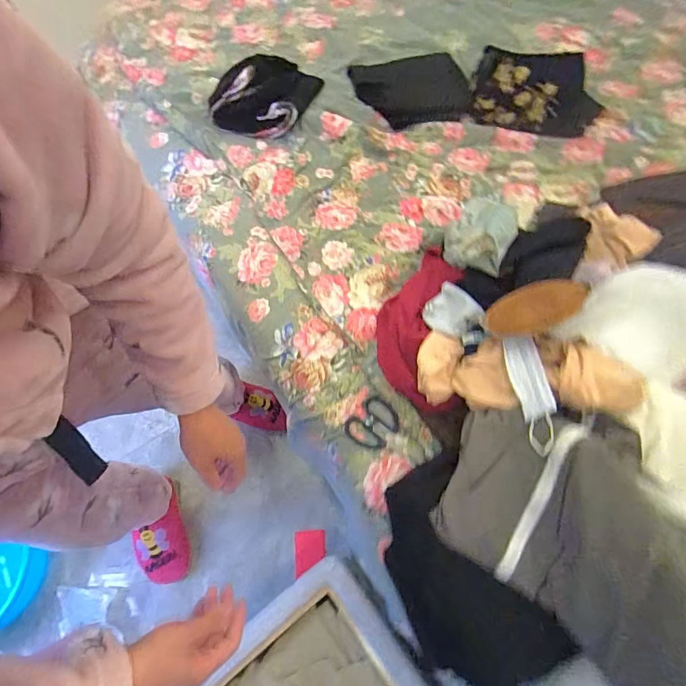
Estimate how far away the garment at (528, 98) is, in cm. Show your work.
Endpoints: (470, 99), (604, 108)
Actual size ≈ 33.6 cm
Size in the image = √((604 - 470)² + (108 - 99)²) = 134 px
Focal length ≈ 410 px
Depth = focal length · actual size / size in the image = 410 · 33.6 / 134 = 102.8 cm
